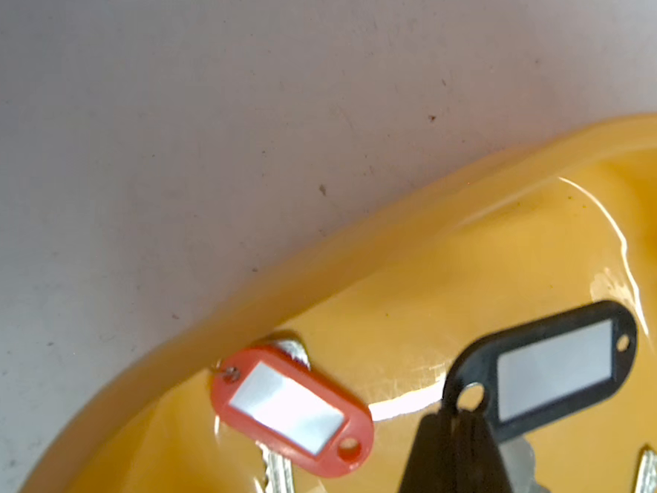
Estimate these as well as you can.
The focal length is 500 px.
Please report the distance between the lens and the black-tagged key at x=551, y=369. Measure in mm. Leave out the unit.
108
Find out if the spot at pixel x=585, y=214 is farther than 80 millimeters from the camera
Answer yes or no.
Yes
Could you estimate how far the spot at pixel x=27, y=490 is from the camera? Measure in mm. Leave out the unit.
89
